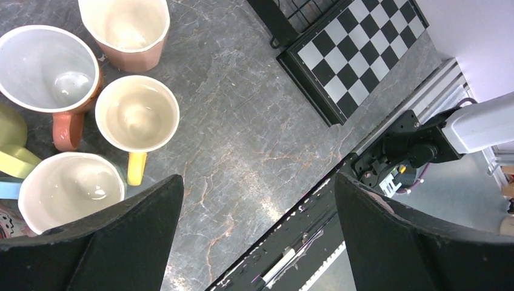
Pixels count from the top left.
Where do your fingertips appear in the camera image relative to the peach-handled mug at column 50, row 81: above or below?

The fingertips appear below the peach-handled mug at column 50, row 81 in the camera image.

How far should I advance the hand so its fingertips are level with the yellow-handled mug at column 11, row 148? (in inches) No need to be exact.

About 3 inches along the axis.

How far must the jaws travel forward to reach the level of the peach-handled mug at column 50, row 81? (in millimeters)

Estimated 180 millimeters.

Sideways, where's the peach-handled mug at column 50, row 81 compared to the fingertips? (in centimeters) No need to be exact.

My estimate is 25 centimeters to the left.

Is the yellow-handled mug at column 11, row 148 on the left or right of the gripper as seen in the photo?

Easy: left.

